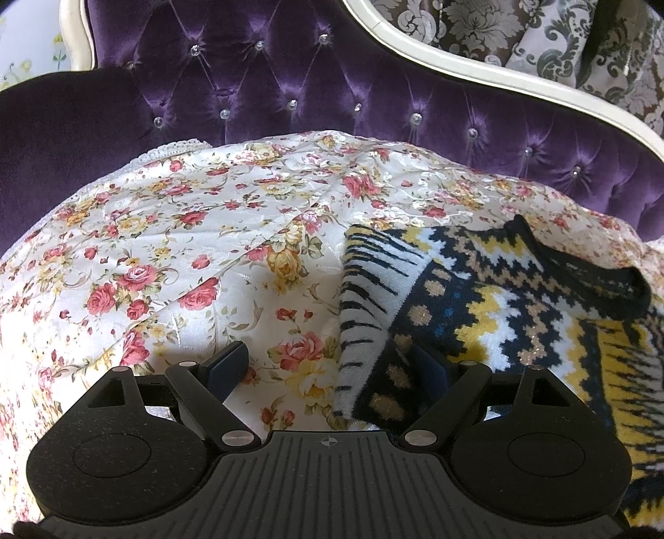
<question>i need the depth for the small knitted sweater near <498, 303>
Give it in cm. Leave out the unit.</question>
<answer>15.2</answer>
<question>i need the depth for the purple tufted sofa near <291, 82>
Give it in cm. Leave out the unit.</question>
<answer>38.4</answer>
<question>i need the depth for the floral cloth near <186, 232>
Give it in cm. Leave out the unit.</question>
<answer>21.0</answer>
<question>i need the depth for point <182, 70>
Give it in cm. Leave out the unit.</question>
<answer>33.6</answer>
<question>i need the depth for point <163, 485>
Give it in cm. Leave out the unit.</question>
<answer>4.2</answer>
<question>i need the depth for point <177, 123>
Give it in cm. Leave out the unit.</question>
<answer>37.9</answer>
